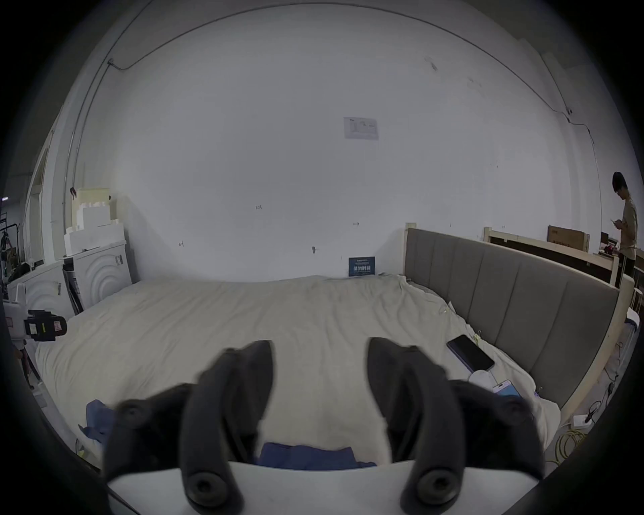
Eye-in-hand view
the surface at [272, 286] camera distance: 106.8 cm.
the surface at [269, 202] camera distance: 112.8 cm.
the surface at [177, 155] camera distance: 99.8 cm.
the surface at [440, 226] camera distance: 120.1 cm.
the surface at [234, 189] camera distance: 109.6 cm.
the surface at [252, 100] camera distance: 95.2 cm.
